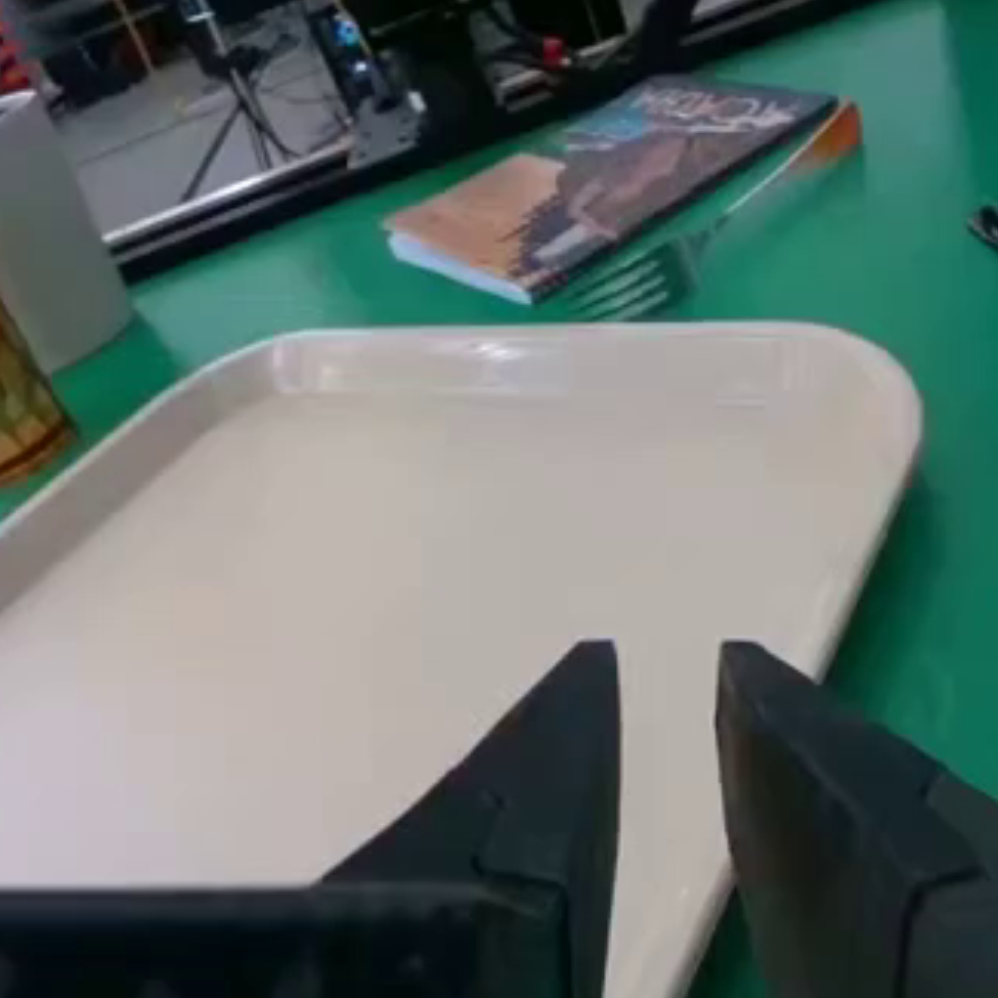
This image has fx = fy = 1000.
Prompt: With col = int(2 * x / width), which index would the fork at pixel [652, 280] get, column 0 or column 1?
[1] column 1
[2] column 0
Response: 1

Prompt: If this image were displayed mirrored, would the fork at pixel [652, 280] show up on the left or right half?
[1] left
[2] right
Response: 1

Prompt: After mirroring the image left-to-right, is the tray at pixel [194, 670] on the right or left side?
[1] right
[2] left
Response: 1

